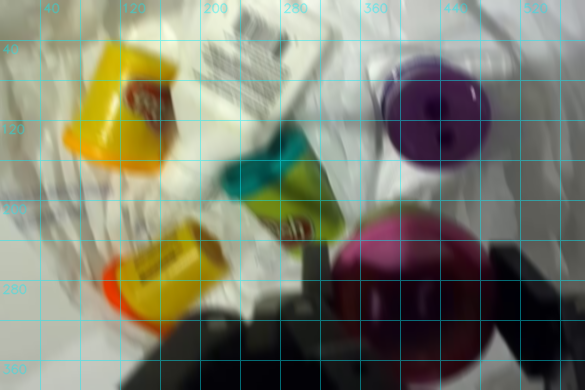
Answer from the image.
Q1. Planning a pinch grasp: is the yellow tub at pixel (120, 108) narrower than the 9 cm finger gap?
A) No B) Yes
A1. B)

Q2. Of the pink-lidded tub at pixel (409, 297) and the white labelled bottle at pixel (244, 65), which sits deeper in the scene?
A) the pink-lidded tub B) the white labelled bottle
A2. B)

